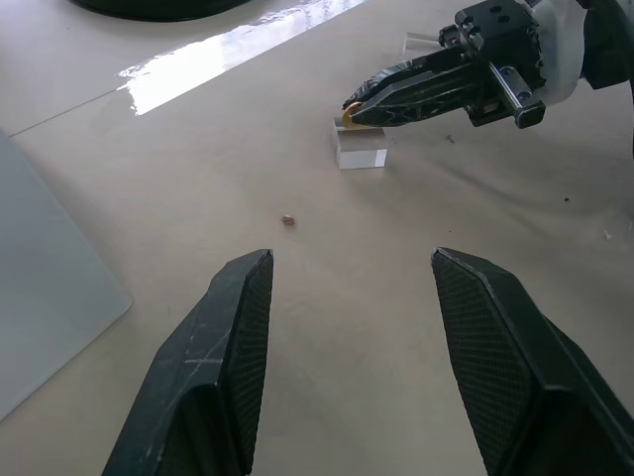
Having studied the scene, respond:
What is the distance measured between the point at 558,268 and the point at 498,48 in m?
0.113

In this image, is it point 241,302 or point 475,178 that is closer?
point 241,302

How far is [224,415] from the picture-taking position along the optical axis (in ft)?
0.196

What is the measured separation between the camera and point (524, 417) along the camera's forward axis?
2.36 inches

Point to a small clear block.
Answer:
(361,150)

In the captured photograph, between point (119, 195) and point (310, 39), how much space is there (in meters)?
0.212

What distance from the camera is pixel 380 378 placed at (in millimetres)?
153

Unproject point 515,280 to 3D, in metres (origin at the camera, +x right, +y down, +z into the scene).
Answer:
(0.038, 0.008, 0.074)

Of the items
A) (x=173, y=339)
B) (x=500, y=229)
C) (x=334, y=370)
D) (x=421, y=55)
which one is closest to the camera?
(x=173, y=339)

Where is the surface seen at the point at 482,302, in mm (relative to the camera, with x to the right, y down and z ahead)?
(31, 12, 73)

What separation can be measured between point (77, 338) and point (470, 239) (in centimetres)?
18.9

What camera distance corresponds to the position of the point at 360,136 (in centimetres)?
23.6

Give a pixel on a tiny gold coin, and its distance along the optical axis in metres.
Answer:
(349,110), 0.231 metres

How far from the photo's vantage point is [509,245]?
0.205 metres

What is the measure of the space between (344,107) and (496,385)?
200 millimetres

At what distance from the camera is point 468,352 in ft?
0.258

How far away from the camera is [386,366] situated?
0.157 m

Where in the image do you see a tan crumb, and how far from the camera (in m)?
[286, 219], 0.206 m

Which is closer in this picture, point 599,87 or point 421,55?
point 599,87

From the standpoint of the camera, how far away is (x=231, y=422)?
0.062m
